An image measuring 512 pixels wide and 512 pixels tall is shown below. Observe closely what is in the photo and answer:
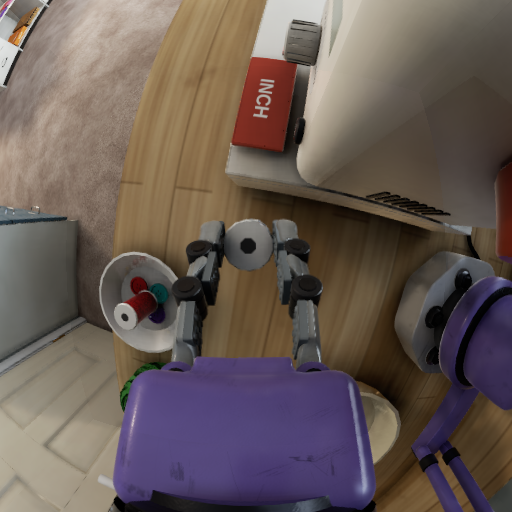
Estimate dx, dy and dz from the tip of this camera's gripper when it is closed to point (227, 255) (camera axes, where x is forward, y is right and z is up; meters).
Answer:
(0.003, -0.012, -0.005)

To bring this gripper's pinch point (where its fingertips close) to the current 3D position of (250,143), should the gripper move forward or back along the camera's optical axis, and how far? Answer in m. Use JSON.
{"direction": "forward", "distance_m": 0.024}

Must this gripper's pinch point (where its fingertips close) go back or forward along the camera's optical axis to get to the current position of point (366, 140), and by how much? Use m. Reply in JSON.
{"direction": "back", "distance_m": 0.072}

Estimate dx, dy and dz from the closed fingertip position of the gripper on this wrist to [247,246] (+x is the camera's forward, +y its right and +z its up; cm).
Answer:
(0.2, -0.1, 0.0)

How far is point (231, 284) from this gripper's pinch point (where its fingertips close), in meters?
0.13

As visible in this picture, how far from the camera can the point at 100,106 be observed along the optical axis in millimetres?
943

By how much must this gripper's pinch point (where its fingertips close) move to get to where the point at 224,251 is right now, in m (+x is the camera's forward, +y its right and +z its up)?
(0.003, -0.013, -0.002)

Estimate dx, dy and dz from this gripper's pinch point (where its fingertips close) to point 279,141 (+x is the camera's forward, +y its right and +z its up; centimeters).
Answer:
(2.3, 2.0, 7.4)

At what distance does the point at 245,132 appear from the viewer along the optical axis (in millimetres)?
153

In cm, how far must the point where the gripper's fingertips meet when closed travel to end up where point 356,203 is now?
11.3

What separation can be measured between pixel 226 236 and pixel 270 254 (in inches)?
1.03

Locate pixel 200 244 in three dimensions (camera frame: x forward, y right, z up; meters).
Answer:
(0.116, -0.027, 0.006)

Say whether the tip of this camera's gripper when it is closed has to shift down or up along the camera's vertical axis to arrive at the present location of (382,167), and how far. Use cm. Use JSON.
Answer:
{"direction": "up", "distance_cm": 2.8}

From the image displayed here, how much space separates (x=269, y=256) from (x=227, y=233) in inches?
1.04

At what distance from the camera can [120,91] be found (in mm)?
926

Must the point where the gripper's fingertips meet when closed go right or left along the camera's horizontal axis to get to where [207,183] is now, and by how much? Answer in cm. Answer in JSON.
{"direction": "left", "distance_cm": 4.7}

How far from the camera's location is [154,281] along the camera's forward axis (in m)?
0.26

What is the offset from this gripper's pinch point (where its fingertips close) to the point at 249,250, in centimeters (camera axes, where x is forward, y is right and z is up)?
(0.2, 0.1, -0.2)

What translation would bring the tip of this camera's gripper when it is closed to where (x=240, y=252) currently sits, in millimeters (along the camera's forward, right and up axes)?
(3, -4, -3)

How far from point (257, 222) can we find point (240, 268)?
1.07 inches
